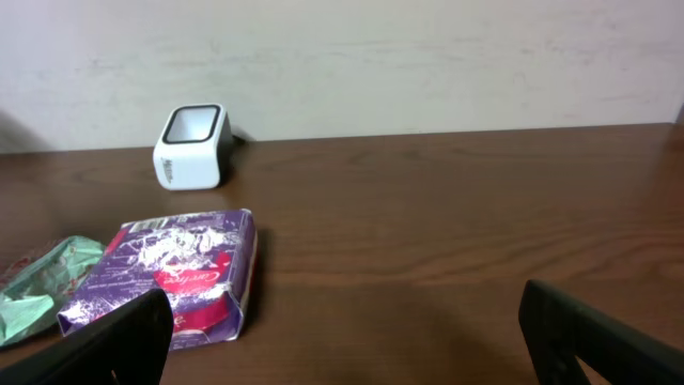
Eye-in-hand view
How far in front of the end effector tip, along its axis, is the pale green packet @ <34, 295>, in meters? 0.141m.
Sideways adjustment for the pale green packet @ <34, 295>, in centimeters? Left by 24.3cm.
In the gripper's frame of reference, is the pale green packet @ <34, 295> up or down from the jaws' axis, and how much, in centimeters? Down by 11.8cm.
